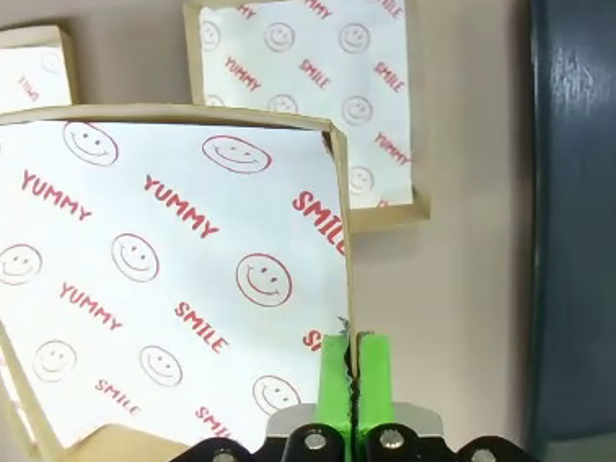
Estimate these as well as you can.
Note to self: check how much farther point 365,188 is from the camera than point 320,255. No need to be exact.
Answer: 22 cm
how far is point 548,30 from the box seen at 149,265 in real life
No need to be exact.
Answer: 28 cm
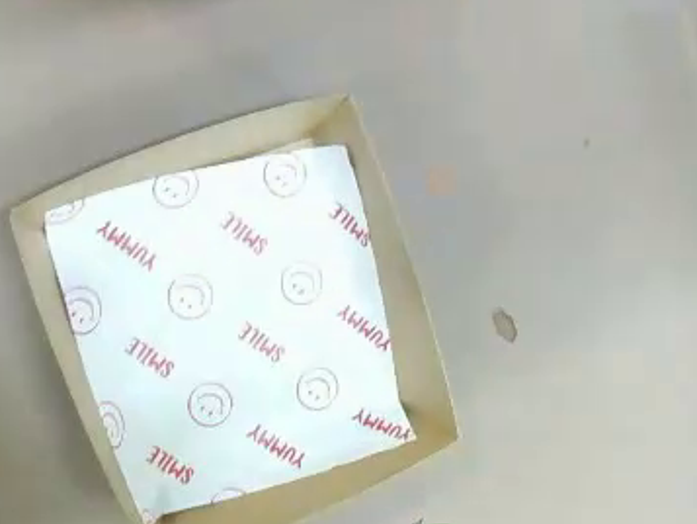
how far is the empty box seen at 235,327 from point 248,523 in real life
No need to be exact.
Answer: 8 cm
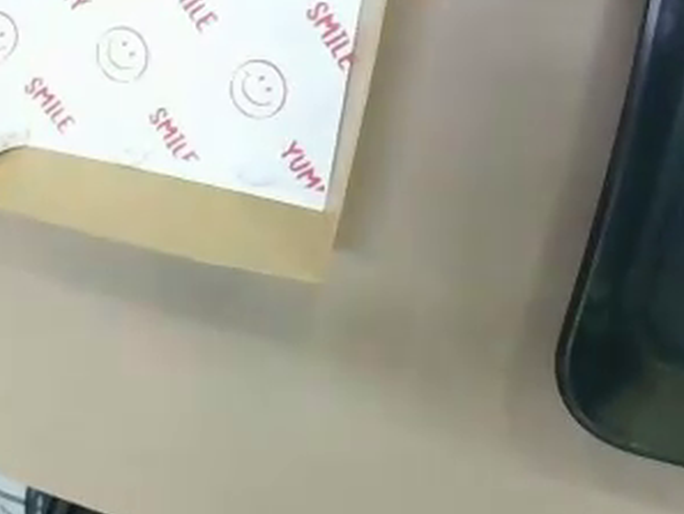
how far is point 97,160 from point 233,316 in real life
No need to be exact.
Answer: 7 cm
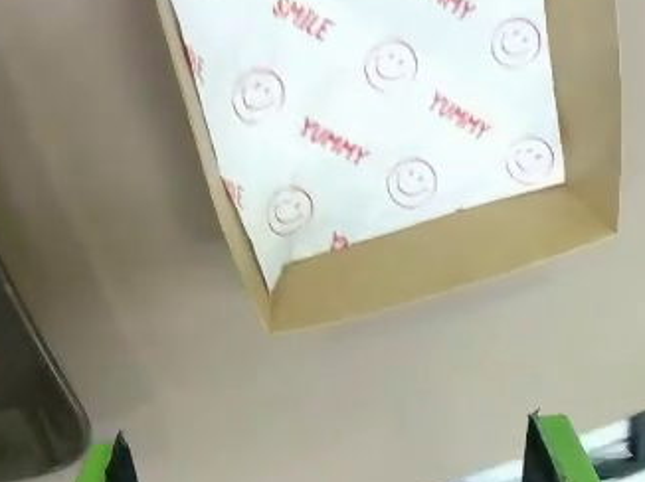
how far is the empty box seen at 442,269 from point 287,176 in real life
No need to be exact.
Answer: 6 cm
